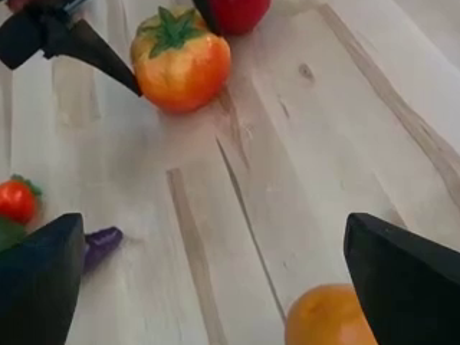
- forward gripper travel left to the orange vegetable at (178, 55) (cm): 25
